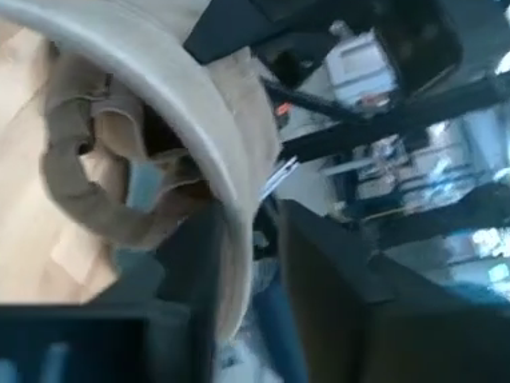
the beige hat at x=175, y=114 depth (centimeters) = 11.1
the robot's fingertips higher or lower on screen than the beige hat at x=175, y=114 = lower
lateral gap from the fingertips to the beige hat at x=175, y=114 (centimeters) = 2.0 to the left
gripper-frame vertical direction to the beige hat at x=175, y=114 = up
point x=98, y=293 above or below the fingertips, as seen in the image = below
